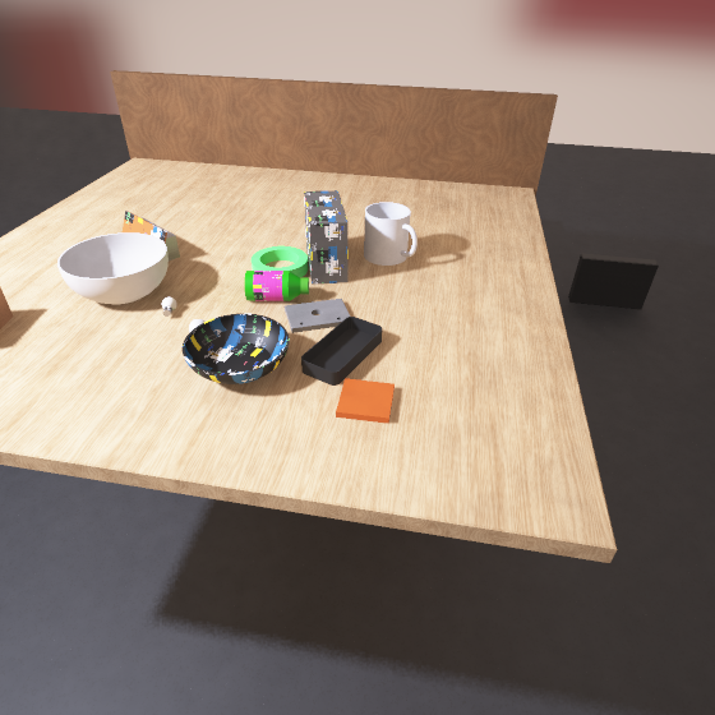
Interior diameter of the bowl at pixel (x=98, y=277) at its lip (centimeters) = 17.4
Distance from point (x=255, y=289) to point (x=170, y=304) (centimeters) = 14.8
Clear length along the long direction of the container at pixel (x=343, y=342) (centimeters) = 14.0
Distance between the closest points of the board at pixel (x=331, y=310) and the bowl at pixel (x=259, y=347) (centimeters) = 4.7
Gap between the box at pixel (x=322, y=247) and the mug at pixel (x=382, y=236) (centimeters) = 4.8
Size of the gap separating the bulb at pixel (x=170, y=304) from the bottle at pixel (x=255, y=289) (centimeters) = 11.9
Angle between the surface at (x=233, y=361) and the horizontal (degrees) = 0
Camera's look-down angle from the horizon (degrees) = 37
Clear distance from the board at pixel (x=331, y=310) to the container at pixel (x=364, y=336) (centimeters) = 1.2
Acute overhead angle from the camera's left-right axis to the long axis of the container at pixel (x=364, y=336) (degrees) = 58
